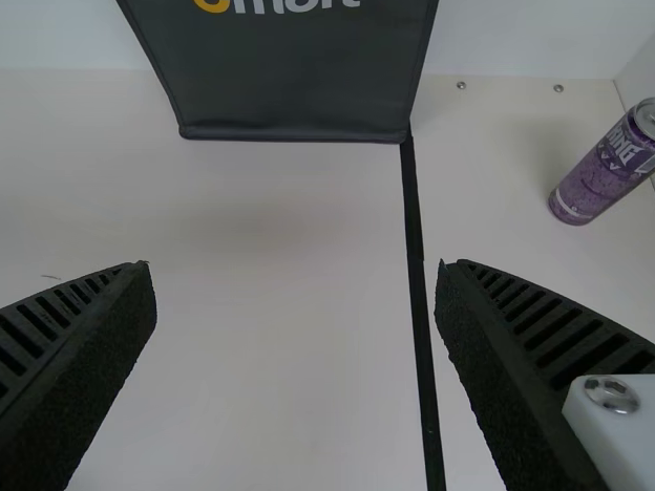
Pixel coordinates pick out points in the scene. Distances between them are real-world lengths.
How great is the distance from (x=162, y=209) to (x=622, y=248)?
55.3 cm

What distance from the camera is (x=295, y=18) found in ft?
1.277

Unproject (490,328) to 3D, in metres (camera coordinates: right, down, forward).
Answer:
(0.033, 0.017, 0.084)

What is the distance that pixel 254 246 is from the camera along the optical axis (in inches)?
18.71

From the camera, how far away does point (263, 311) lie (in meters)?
0.444

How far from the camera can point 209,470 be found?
14.95 inches

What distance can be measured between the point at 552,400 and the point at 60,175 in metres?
0.587

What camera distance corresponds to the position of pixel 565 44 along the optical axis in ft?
1.825

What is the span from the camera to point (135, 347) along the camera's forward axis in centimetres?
10.2

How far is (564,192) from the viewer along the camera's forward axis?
18.84 inches

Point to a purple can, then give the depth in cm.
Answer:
(608,168), 40.9 cm

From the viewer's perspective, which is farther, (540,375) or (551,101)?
(551,101)

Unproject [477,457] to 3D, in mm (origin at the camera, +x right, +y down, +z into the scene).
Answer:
(143, 203, 390)

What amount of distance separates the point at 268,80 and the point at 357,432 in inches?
15.04

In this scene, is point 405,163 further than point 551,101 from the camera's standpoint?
No

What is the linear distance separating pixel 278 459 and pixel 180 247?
0.250m

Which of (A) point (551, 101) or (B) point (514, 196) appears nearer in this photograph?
(B) point (514, 196)

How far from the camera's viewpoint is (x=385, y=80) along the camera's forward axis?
45.7 centimetres
